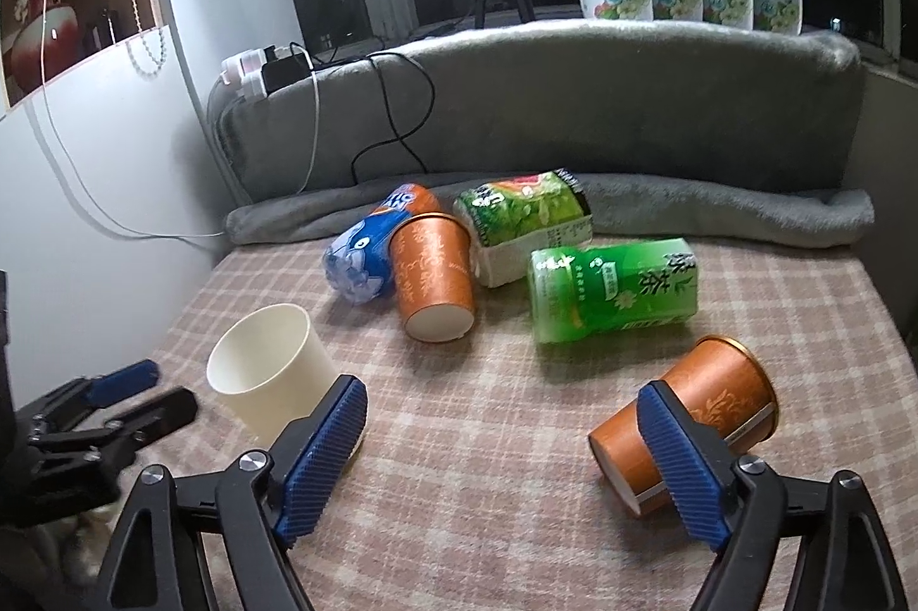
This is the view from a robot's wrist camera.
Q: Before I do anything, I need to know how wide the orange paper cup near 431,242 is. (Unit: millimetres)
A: 57 mm.
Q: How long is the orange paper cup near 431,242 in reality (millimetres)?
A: 104 mm.
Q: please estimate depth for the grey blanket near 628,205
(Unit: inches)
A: 13.9 in.
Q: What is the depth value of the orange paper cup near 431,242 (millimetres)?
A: 295 mm.
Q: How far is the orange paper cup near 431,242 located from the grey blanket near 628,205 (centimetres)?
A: 18.8 cm.
